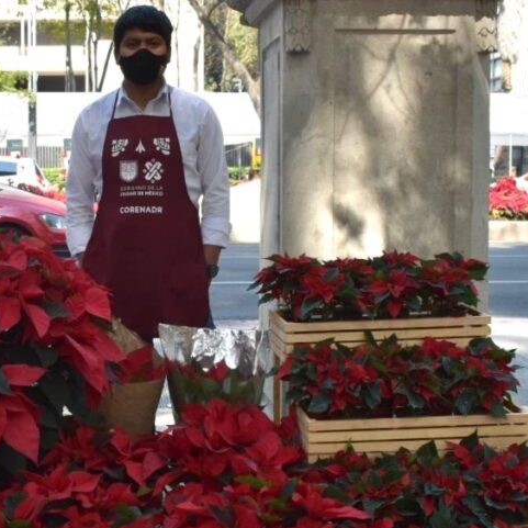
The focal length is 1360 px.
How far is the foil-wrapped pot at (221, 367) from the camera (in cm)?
414.8
